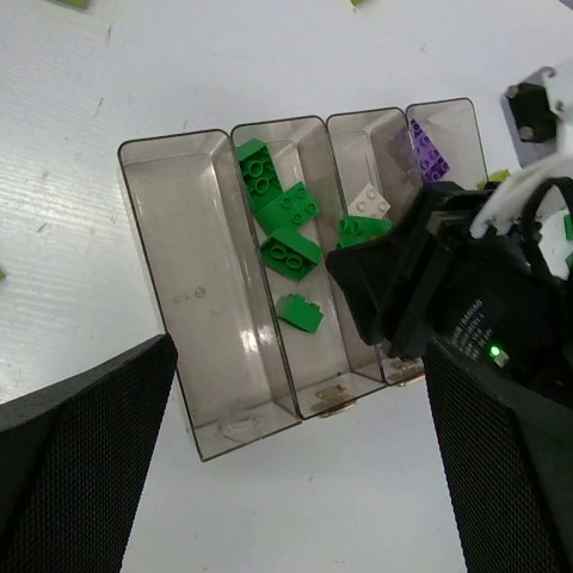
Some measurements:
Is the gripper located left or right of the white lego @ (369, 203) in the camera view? left
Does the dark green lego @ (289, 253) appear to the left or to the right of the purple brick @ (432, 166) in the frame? left
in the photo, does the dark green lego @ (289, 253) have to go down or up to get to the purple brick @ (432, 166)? up
